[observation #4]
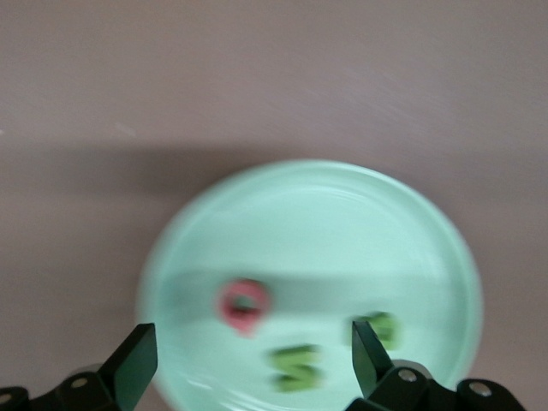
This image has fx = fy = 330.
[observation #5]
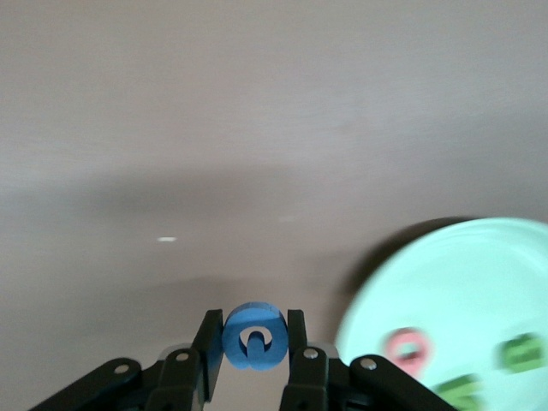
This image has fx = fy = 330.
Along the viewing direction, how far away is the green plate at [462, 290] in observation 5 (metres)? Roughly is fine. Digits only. 0.23
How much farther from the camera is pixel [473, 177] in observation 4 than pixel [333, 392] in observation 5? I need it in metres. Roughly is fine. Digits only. 0.10
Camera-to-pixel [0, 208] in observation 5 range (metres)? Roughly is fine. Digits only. 0.21
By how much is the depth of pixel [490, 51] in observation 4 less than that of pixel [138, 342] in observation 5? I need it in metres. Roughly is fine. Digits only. 0.04
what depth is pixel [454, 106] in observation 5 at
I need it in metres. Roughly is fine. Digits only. 0.22
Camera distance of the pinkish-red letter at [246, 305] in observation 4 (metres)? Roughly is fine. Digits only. 0.21
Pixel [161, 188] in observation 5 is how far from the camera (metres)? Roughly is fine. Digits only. 0.22
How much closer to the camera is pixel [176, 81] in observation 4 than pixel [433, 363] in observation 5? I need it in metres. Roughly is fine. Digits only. 0.05
